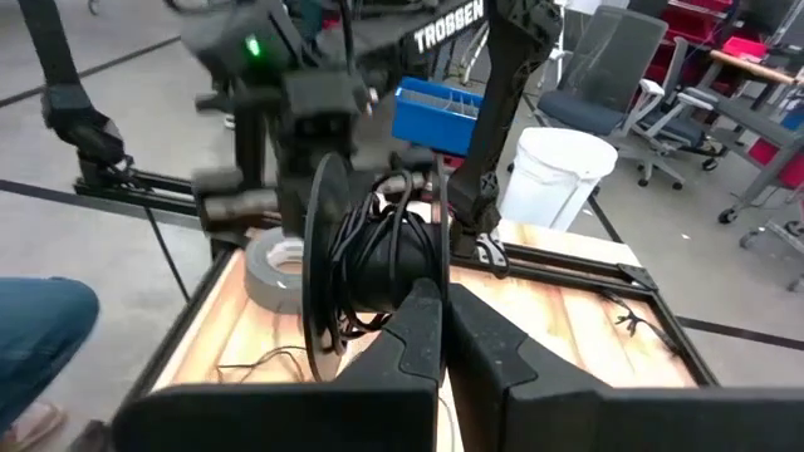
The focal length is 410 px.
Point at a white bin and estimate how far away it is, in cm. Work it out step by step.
Location: (565, 158)
Edge pixels: (515, 168), (591, 188)
Size in the image = sqrt((591 - 515)**2 + (188 - 168)**2) = 79 px
True size ~ 35.5 cm
Depth = focal length * true size / size in the image = 410 * 35.5 / 79 = 184.2 cm
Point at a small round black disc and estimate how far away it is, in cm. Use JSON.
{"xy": [328, 206], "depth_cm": 11.9}
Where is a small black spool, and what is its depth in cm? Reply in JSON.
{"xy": [349, 286], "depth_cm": 11.7}
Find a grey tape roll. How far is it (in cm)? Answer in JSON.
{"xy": [274, 250], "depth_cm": 58.4}
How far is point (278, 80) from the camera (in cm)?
30.6
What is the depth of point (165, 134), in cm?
232.9
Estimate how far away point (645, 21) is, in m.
2.501
